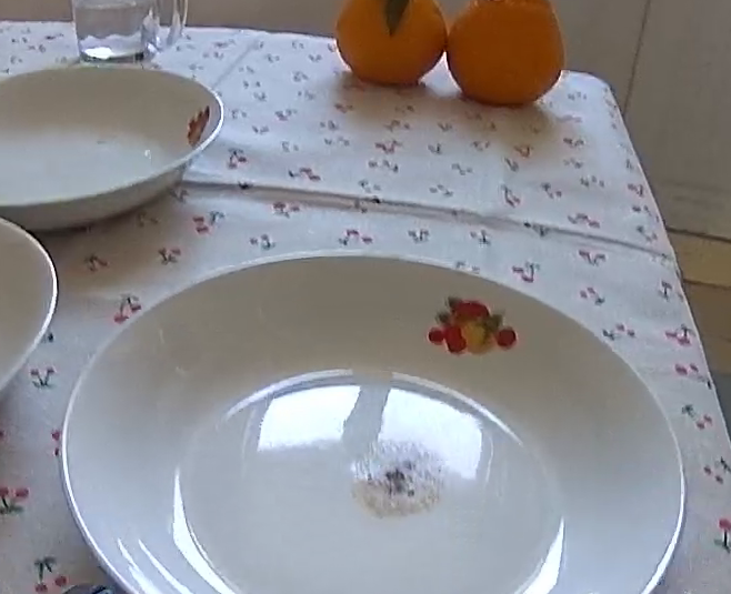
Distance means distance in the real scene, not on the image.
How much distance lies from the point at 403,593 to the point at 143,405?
100 mm

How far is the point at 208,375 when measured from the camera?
27.6cm

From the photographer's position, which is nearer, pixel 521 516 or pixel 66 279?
pixel 521 516

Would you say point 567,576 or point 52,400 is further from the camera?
point 52,400

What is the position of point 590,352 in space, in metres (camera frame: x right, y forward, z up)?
(0.077, 0.275, -0.018)

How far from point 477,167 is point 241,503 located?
0.944 ft

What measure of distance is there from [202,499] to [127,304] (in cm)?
11.4

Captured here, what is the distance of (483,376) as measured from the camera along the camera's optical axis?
0.949 ft

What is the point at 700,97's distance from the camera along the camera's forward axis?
1.267m

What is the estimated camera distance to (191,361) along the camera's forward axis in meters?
0.274

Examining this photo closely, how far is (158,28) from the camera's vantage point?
1.911 ft

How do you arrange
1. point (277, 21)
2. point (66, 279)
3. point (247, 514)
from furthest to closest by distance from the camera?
point (277, 21), point (66, 279), point (247, 514)

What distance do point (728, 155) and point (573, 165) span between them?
0.973m

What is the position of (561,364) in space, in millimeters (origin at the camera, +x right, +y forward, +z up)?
(67, 279, -23)

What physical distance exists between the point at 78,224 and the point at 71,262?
1.9 centimetres

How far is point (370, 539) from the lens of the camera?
0.230 meters

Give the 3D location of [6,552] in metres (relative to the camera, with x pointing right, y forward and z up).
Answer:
(-0.106, 0.218, -0.072)

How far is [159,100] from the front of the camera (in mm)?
461

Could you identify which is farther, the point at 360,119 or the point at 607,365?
the point at 360,119

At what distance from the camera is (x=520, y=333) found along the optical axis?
0.957ft

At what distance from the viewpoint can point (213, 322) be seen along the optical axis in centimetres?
28.3

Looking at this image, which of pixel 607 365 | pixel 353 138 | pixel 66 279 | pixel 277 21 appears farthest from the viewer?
pixel 277 21

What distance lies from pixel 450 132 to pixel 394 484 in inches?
12.27
